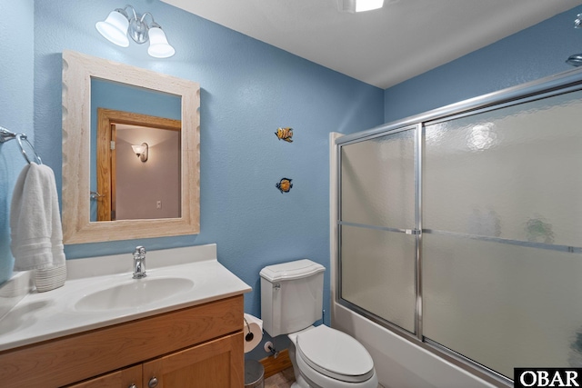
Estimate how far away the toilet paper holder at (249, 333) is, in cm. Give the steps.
Edge pixels: (245, 318), (246, 342)
True size ≈ 13.1 cm
Size in the image = √((246 - 245)² + (342 - 318)²) = 24 px
Focal length ≈ 240 px
Depth = focal length · true size / size in the image = 240 · 13.1 / 24 = 131.0 cm
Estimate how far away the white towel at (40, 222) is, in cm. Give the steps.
Edge pixels: (30, 163), (39, 268)
True size ≈ 37.3 cm
Size in the image = √((39 - 30)² + (268 - 163)²) = 105 px
Depth = focal length · true size / size in the image = 240 · 37.3 / 105 = 85.3 cm
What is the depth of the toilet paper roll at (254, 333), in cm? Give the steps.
Edge pixels: (248, 313), (248, 352)
True size ≈ 21.9 cm
Size in the image = 352 - 313 = 39 px
Depth = focal length · true size / size in the image = 240 · 21.9 / 39 = 134.8 cm
